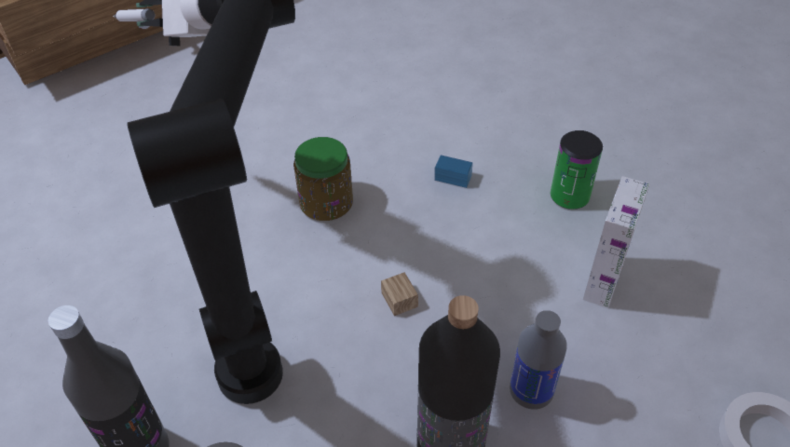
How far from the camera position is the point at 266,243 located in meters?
1.249

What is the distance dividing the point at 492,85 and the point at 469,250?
0.417 m

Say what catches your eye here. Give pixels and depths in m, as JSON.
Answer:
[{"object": "can", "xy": [576, 169], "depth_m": 1.216}, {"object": "block", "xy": [453, 171], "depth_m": 1.305}]

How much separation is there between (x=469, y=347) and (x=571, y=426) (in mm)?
316

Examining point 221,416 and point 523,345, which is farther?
point 221,416

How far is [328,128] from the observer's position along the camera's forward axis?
142.9 centimetres

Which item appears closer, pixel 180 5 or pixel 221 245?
pixel 221 245

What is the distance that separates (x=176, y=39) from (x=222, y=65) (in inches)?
13.18

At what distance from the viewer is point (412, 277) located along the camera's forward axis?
1200 mm

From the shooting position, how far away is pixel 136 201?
1.313 metres

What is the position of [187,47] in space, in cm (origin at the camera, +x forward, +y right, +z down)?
(159.7, -42.4, -36.1)

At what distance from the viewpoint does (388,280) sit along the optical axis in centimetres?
115.7

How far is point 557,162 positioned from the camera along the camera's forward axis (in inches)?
49.01

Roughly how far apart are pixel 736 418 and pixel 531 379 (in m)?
0.274

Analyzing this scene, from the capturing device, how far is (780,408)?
1.022 m

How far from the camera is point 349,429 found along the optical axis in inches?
40.75

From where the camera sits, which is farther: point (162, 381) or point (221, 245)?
point (162, 381)

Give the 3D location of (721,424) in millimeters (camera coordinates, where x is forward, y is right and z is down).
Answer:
(1023, 428, 263)
